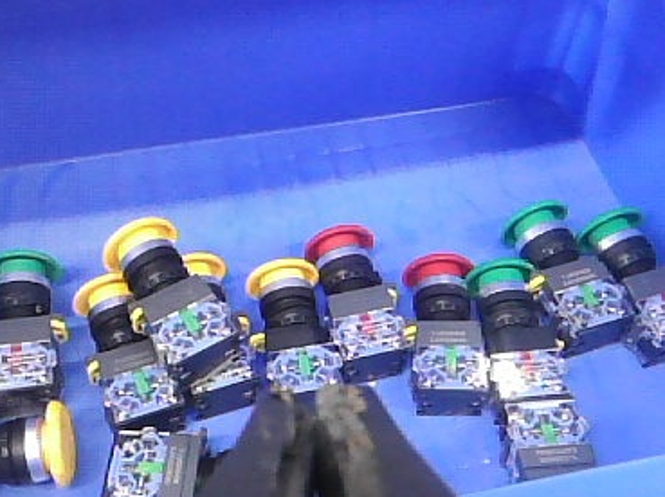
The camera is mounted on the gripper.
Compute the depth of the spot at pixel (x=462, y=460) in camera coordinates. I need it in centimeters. around 41.9 cm
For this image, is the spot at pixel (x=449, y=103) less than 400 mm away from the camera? no
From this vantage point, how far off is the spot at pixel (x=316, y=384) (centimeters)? around 41.3 cm
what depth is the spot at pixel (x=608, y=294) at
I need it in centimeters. around 44.6 cm
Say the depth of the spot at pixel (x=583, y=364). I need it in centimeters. around 45.2 cm
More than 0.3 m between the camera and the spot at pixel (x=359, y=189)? yes
